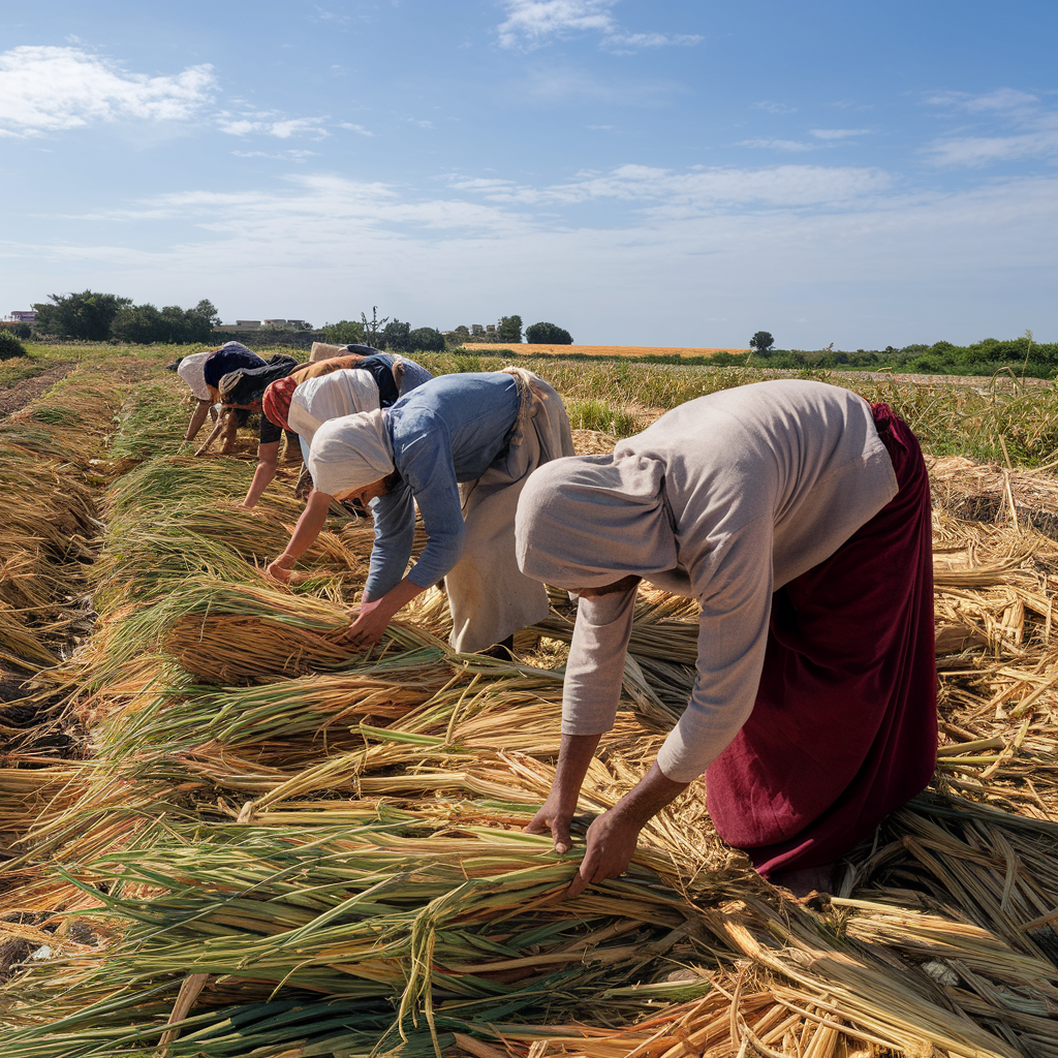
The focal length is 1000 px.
[request] distance from the white head wrap at (x=595, y=522) to the crimson fabric at (x=842, y=690) (metres)? Number only.
[reply] 0.71
[request] Is the person bending over at (x=769, y=621) further away from the camera than the spot at (x=439, y=464)?
[reply] No.
[request] Estimate how far from the lens the crimson fabric at (x=842, y=690) is. (in metres) Number only.
[reply] 1.97
[request] When you look at this picture and think about how far things are from the camera, which would you say is nearer, the spot at (x=831, y=701) or the white head wrap at (x=595, y=522)?
[reply] white head wrap at (x=595, y=522)
[request] Looking at this photo, what's the depth of the long-sleeved shirt at (x=734, y=545) (metres)? Number only.
[reply] 1.61
